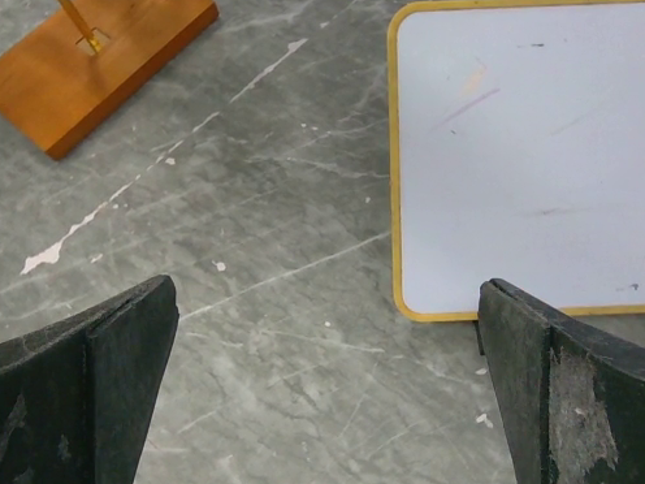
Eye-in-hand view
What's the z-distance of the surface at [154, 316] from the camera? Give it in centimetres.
13.3
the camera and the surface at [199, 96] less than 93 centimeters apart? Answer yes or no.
Yes.
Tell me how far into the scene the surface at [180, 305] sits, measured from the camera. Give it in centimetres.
40.6
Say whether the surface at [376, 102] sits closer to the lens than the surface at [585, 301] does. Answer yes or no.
No.
